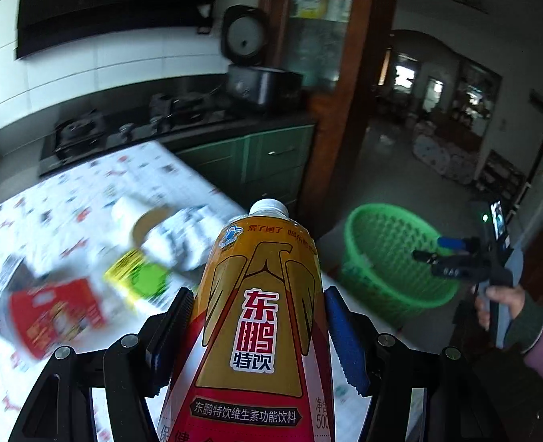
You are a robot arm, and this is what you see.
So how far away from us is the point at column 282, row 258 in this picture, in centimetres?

The z-distance from the camera to the point at column 282, row 258 is 10.7 centimetres.

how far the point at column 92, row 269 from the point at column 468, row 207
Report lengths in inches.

The direct distance between the point at column 92, row 269 and the point at column 468, row 207 works out to 141.3 inches.

